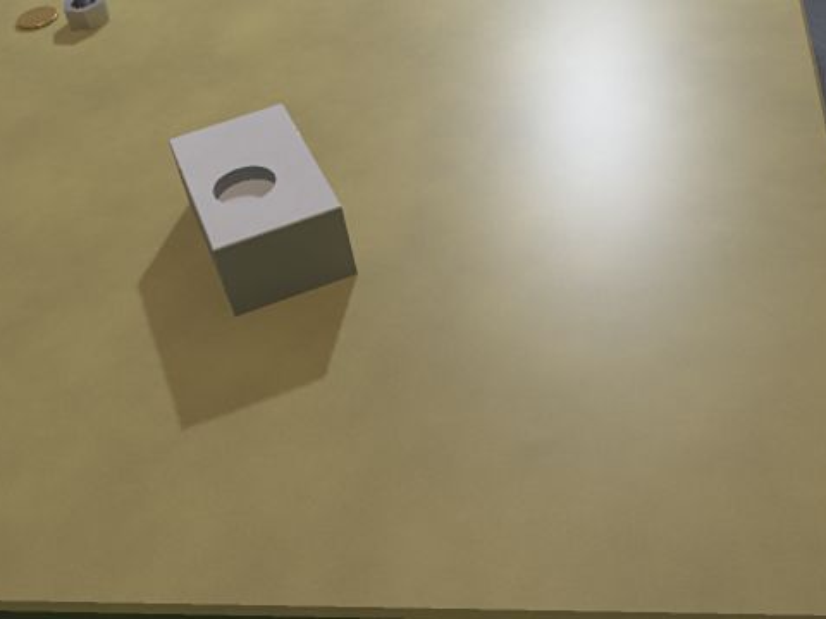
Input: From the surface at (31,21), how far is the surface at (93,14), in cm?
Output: Around 4 cm.
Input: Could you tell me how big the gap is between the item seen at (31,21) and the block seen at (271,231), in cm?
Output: Around 19 cm.
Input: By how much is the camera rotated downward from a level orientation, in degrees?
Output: Around 41°.
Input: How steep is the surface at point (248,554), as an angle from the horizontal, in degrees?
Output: Around 0°.
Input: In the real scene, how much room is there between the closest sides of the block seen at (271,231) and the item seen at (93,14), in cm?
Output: Around 17 cm.
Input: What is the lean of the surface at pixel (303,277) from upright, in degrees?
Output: Around 0°.
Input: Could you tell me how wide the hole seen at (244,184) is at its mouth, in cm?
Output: Around 2 cm.
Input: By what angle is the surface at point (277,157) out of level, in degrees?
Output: Around 0°.
